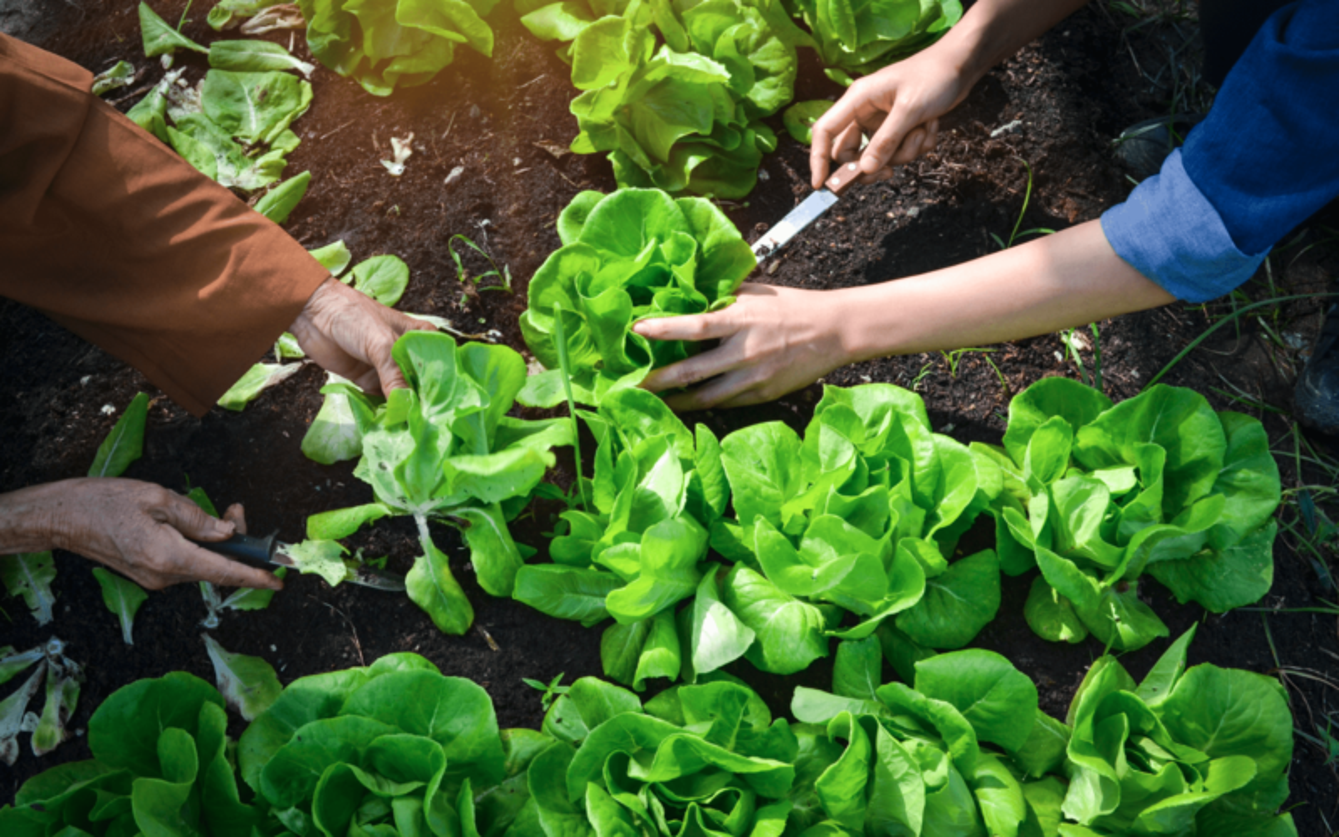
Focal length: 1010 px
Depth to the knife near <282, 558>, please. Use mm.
706
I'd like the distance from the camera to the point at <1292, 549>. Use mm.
752
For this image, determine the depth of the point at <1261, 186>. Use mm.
577
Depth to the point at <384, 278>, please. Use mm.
801
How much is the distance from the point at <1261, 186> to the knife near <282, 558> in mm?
665
